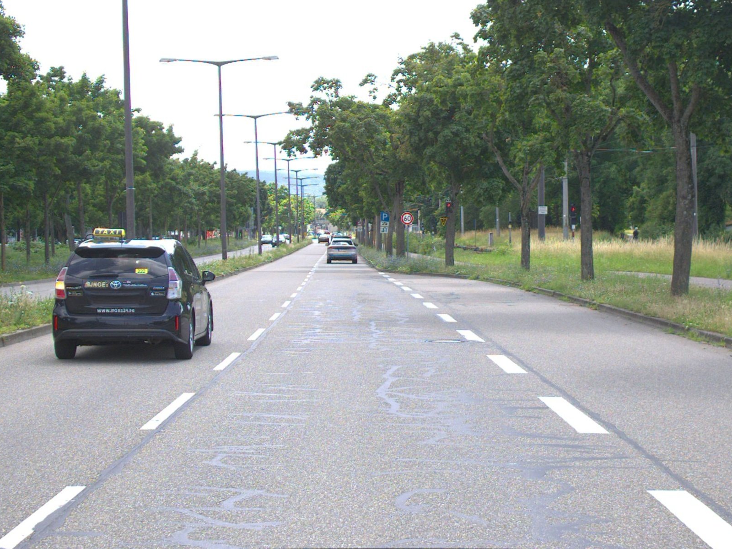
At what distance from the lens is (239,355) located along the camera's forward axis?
21.0m

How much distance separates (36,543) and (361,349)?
14527 mm

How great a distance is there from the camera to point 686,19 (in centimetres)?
3100

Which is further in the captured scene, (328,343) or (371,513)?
(328,343)

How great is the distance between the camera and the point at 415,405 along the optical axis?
48.7 feet

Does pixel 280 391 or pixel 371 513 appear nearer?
pixel 371 513

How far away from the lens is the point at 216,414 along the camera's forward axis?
13938 mm

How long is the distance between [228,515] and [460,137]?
57393mm

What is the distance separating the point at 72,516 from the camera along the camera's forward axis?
868 cm

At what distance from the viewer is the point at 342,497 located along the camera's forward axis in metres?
9.65

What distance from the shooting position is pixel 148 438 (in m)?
12.3

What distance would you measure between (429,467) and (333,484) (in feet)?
2.95

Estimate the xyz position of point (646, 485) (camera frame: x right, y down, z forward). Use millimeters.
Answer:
(1811, 1352, 10109)

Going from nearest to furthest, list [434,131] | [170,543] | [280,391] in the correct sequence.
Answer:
[170,543] < [280,391] < [434,131]

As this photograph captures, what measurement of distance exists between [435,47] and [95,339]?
51.2 m

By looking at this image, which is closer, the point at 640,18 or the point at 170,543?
the point at 170,543

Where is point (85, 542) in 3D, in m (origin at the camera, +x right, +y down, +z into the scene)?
(-1.43, 1.36, 8.02)

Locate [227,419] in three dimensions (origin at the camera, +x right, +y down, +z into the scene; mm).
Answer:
(-1192, 1243, 13524)

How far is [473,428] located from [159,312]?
692 centimetres

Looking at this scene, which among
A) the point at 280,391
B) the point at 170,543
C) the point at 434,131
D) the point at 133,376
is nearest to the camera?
the point at 170,543

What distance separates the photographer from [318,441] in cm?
1211

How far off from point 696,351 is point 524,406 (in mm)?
8353

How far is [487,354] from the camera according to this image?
2163 cm
